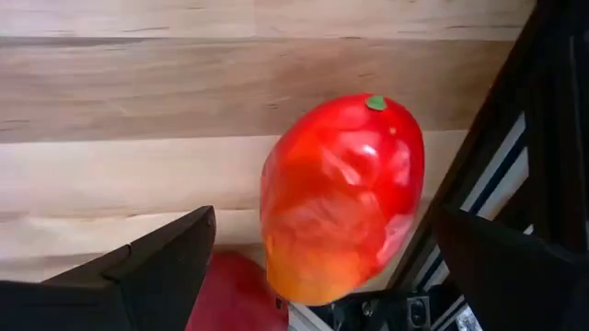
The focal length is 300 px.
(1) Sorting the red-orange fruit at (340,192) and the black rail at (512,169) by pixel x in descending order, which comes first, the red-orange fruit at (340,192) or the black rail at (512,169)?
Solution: the black rail
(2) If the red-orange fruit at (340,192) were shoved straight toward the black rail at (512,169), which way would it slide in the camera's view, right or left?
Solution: right
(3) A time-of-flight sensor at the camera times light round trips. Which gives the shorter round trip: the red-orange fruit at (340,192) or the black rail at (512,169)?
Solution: the red-orange fruit
